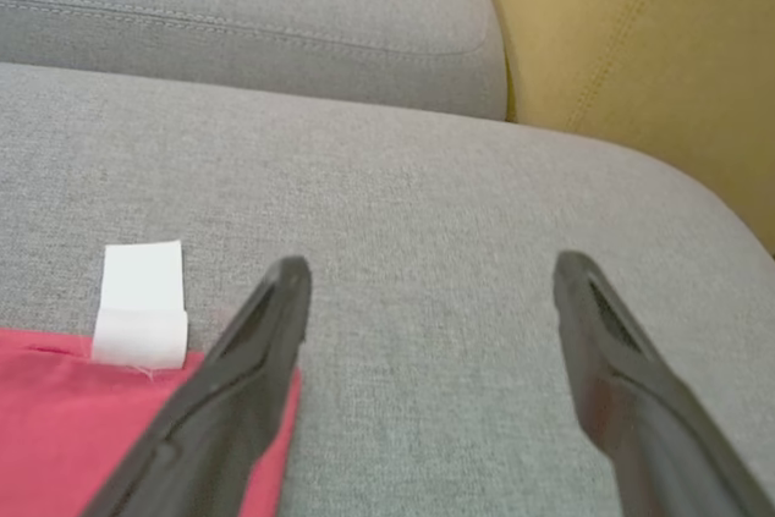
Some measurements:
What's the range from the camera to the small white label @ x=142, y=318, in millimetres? 191
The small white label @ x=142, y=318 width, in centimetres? 2.6
